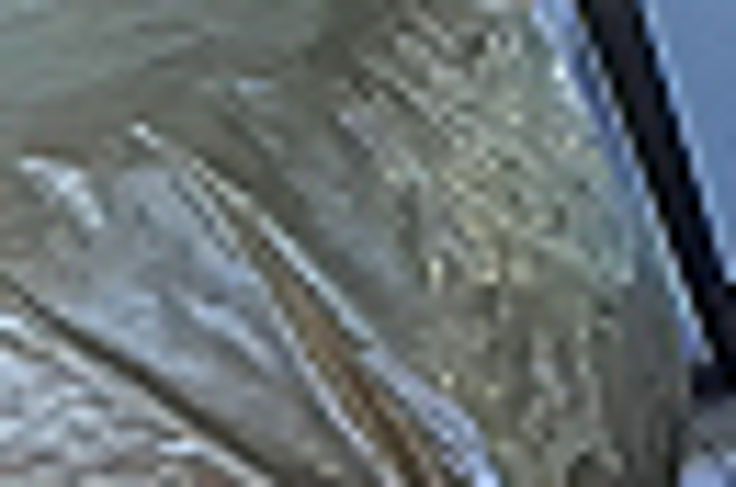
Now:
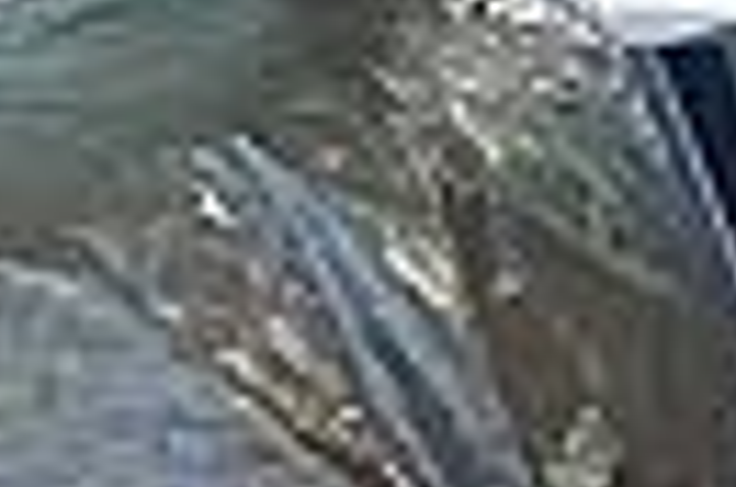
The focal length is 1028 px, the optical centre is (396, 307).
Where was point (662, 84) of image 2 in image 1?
[570, 17]
